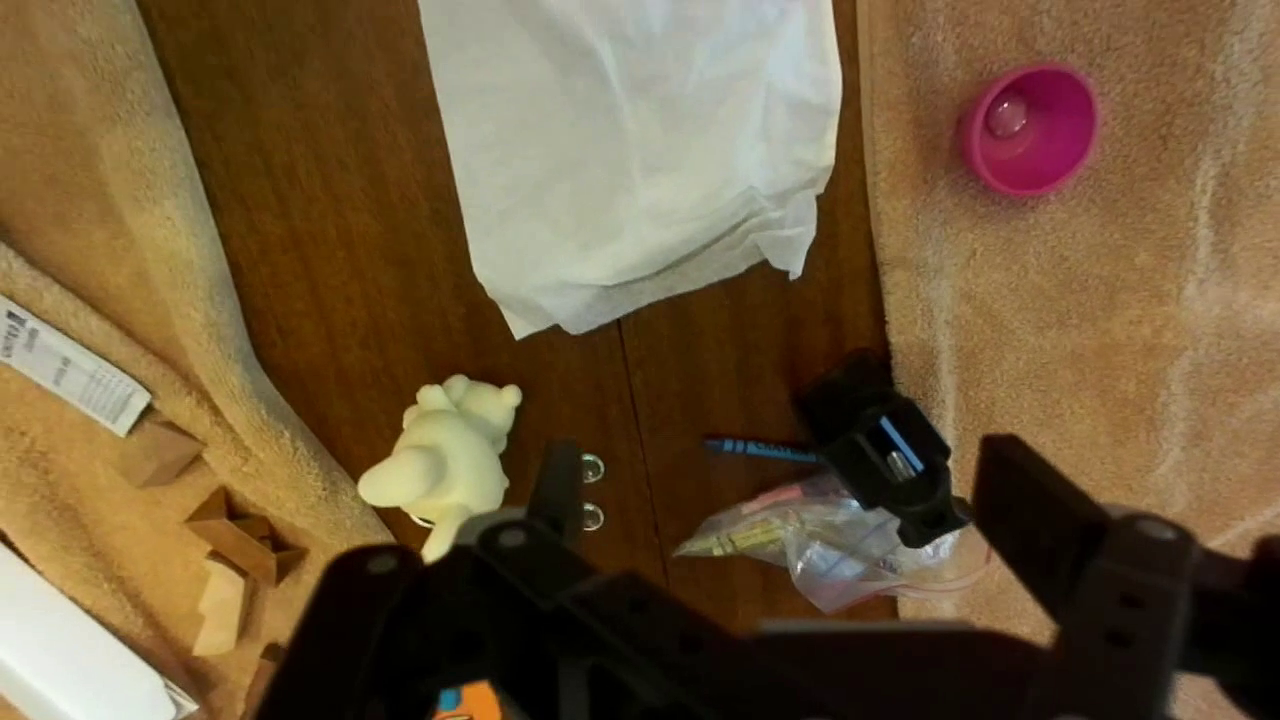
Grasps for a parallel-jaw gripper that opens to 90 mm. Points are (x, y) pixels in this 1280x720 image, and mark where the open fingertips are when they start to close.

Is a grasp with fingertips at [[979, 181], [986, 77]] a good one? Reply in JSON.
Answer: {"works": false, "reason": "too_narrow"}

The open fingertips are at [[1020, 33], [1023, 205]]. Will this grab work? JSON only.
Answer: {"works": true}

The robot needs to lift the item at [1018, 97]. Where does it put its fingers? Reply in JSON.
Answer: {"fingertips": [[979, 205], [1046, 38]]}

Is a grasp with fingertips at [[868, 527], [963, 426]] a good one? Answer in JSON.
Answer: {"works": true}

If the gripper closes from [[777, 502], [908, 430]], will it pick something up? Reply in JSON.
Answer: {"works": false, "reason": "finger_hits_object"}

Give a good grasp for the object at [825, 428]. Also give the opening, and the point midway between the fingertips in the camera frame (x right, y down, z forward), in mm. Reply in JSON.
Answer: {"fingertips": [[823, 494], [958, 421]], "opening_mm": 77, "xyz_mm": [125, 48, 376]}

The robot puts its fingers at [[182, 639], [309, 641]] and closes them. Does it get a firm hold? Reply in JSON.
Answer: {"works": false, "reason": "off_balance"}

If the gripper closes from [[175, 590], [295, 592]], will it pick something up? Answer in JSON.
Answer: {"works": true}

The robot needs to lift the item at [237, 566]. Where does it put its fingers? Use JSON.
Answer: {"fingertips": [[197, 574], [302, 580]]}

